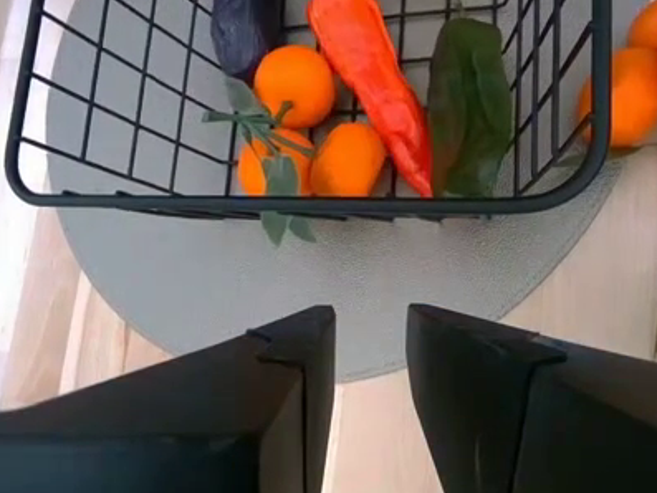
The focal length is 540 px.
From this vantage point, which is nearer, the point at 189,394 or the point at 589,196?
the point at 189,394

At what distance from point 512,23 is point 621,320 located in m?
0.166

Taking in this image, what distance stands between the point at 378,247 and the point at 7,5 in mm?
350

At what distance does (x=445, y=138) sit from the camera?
22.7cm

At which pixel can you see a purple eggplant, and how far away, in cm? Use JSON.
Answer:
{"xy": [244, 9], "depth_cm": 29.3}

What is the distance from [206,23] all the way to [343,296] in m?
0.201

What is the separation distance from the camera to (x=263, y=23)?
30.0 cm

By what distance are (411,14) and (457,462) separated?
284mm

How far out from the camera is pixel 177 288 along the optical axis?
0.322m

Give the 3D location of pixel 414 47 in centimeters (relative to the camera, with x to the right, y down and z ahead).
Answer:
(4.9, -11.4, 30.6)

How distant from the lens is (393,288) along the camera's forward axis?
0.287m

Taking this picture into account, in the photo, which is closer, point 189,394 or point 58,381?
point 189,394

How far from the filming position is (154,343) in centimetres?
32.0

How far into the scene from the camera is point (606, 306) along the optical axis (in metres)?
0.260

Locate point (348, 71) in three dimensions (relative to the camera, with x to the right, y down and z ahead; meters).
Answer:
(0.010, -0.090, 0.277)

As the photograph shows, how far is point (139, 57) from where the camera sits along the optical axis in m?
0.357

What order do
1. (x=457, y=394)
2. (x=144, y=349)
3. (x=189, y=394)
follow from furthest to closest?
(x=144, y=349)
(x=457, y=394)
(x=189, y=394)

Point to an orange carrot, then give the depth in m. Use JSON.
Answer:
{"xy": [368, 63], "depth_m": 0.274}

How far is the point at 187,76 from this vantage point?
1.132ft
